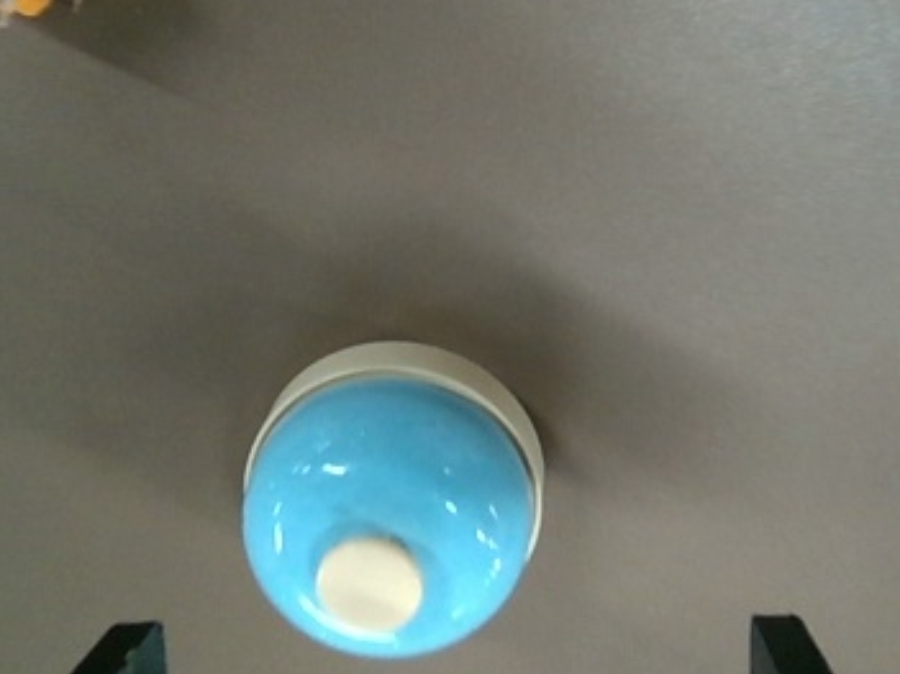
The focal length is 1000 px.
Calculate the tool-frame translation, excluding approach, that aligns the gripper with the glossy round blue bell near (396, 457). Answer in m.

Move 0.013 metres to the left and 0.024 metres up.

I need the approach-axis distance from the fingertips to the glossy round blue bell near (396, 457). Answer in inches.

0.9 inches.

